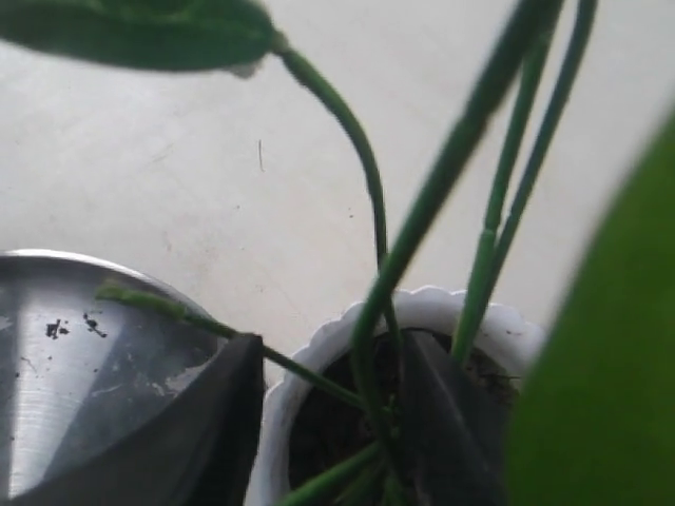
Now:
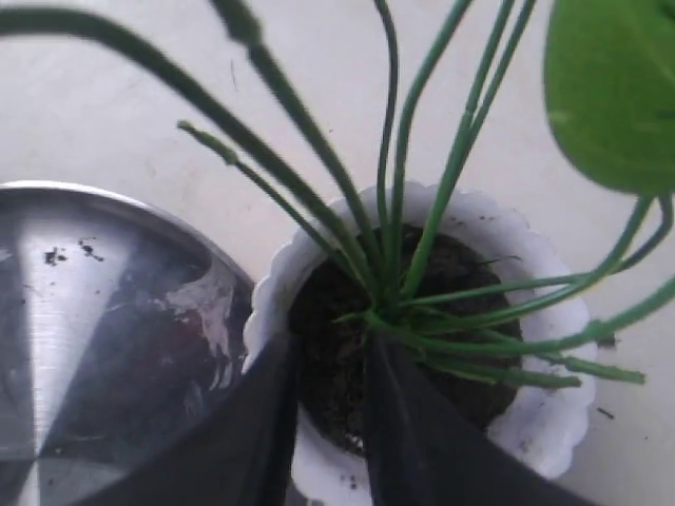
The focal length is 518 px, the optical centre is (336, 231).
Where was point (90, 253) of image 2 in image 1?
[93, 328]
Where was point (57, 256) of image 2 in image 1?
[59, 329]
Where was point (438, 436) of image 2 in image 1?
on the gripper
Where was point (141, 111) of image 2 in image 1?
[165, 184]
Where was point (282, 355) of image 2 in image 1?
on the gripper
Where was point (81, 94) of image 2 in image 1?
[107, 163]
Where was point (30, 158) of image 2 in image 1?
[46, 223]
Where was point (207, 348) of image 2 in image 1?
hidden
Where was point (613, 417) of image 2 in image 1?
out of view
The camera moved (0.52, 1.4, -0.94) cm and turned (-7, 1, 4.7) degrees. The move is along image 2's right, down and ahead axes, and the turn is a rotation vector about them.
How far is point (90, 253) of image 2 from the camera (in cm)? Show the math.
Match in image 1: (93, 328)
Lens distortion: small
Without the rotation = (93, 328) rotated by (7, -1, -4.7) degrees = (92, 284)
Shift in y = 284 − 253 = 31 px
Pixels from centre = 284 − 231 = 53 px
Depth = (focal length × move down − pixels from centre × move ahead) / shift = (518 × 1.4 − 53 × (-0.94)) / 31 = (725.2 − (-49.82)) / 31 = 775.02 / 31 = 25.0 cm
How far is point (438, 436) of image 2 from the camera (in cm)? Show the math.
Match in image 1: it moves with the camera, so can't triangulate
Depth ≈ 7.6 cm
